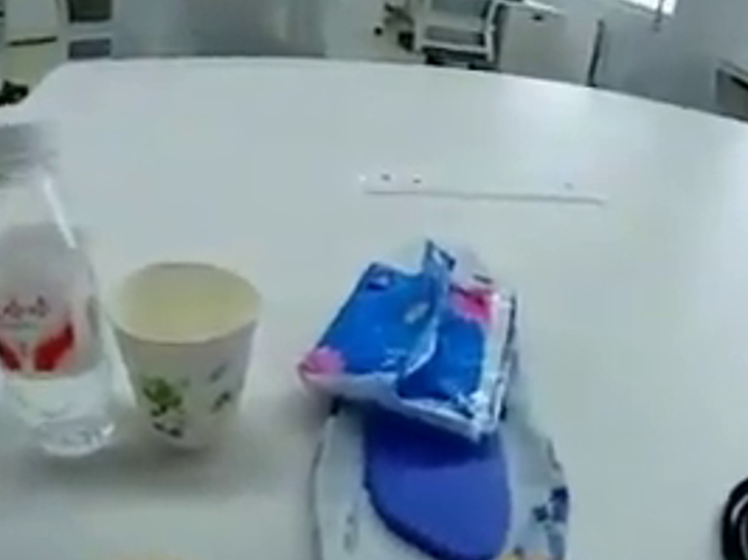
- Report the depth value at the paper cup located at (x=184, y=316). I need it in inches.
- That's 11.0 in.
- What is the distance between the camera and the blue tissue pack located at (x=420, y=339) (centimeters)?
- Around 32.3 cm.
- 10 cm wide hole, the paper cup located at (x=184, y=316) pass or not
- Yes.
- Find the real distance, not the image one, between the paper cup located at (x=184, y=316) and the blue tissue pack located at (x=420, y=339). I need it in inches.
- The distance is about 5.0 in.
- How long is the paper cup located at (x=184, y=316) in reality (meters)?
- I'd guess 0.089 m.
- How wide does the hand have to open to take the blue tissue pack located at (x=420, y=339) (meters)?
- 0.109 m
